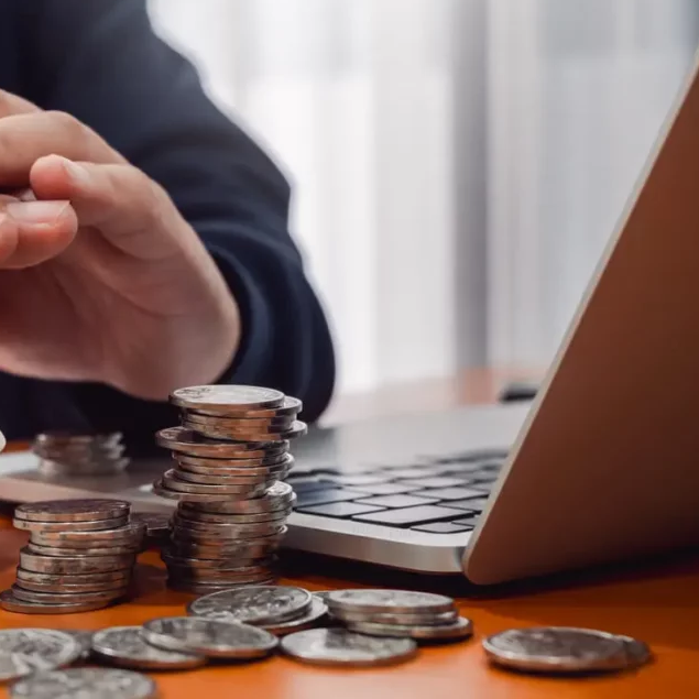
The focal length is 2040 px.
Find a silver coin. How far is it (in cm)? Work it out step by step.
Pixel: (557, 650)
Opposite edges: (481, 645), (626, 653)
Apparent span = sqrt((626 - 481)^2 + (653 - 645)^2) = 145 px
Real span: about 2.5 cm
Depth = focal length * real span / apparent span = 2040 * 2.5 / 145 = 35.2 cm
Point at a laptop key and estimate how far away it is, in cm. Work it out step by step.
Pixel: (413, 515)
Opposite edges: (352, 519), (469, 511)
Apparent span = sqrt((469 - 352)^2 + (519 - 511)^2) = 117 px
Real span: about 2.5 cm
Depth = focal length * real span / apparent span = 2040 * 2.5 / 117 = 43.6 cm
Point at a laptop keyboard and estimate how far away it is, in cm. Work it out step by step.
Pixel: (403, 493)
Opposite edges: (297, 498), (491, 489)
Apparent span = sqrt((491 - 297)^2 + (498 - 489)^2) = 194 px
Real span: about 4.4 cm
Depth = focal length * real span / apparent span = 2040 * 4.4 / 194 = 46.3 cm
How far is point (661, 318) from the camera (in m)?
0.39
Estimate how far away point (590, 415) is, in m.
0.39
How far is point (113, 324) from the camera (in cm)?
58.5
